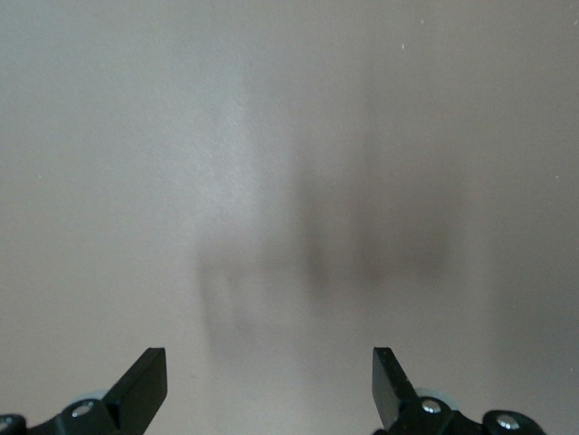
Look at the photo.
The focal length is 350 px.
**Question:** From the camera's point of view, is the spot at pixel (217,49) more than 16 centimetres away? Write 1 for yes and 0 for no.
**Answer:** 1

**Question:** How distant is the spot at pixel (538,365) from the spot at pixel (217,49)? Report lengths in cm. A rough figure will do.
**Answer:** 30

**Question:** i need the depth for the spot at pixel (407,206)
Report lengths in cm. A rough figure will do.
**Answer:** 23

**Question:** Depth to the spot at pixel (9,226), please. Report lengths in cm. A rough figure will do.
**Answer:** 23

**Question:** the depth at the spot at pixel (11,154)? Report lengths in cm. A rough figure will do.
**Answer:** 22

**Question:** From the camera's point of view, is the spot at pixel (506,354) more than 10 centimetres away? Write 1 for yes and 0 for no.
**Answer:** 1

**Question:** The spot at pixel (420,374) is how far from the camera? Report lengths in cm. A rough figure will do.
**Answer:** 24

